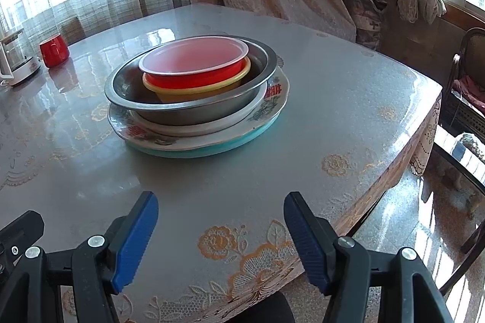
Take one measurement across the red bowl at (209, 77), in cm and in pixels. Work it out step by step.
Real size ~ 9.3 cm
Edges: (150, 83), (242, 69)
Size in the image = sqrt((242 - 150)**2 + (83 - 69)**2) = 93 px
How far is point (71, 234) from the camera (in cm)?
17.2
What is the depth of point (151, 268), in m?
0.149
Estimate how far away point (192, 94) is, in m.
0.210
